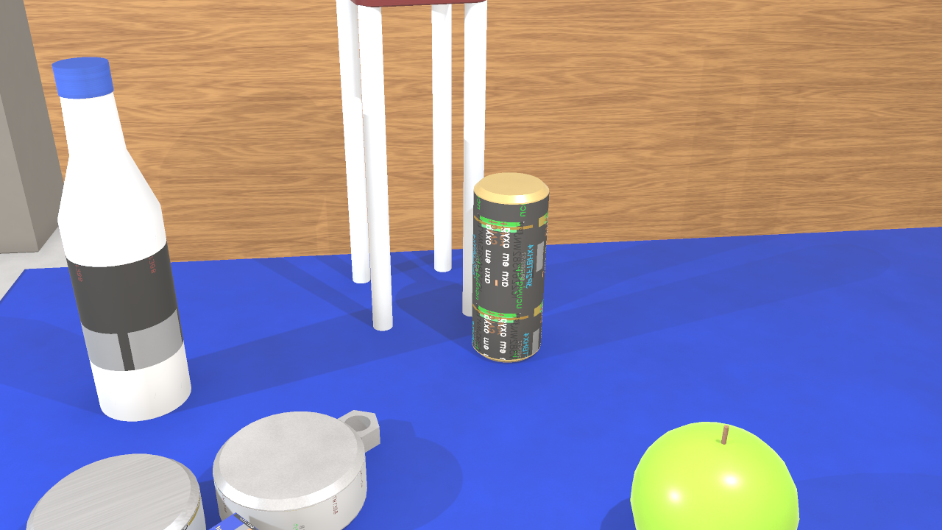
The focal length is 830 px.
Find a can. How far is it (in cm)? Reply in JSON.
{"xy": [292, 472], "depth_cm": 45.7}
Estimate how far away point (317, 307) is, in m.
0.693
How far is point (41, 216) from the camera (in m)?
2.319
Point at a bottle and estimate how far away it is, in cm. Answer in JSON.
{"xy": [117, 255], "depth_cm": 50.1}
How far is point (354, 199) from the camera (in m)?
0.697
